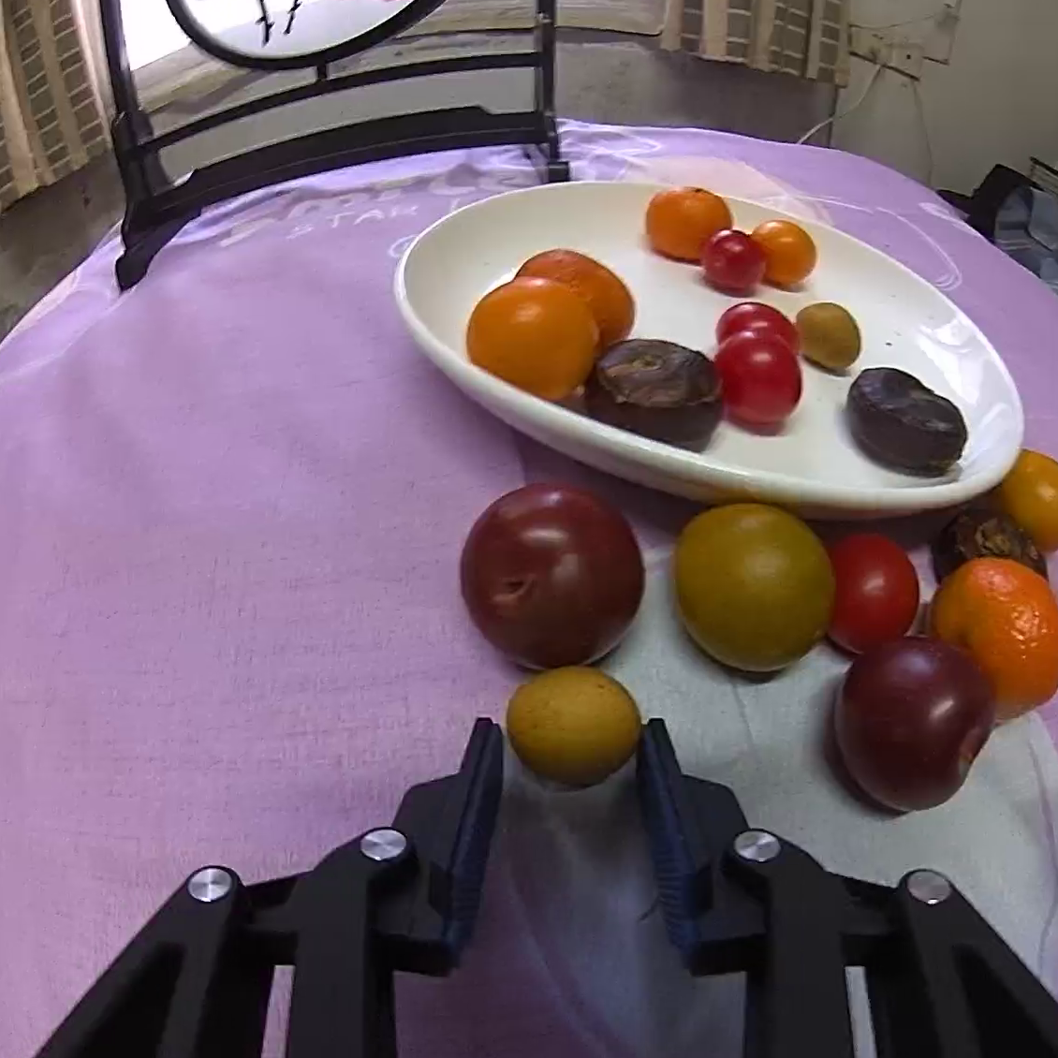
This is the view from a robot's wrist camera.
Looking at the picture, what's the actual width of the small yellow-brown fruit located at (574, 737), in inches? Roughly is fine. 1 inch
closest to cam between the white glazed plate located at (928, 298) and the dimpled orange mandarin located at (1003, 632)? The dimpled orange mandarin
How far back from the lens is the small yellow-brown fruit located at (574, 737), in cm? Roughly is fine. 11 centimetres
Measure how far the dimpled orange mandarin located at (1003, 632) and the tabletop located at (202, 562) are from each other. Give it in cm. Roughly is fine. 22 centimetres
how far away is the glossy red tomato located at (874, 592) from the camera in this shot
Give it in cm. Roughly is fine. 13 centimetres
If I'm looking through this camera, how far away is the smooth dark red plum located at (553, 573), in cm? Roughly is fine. 12 centimetres
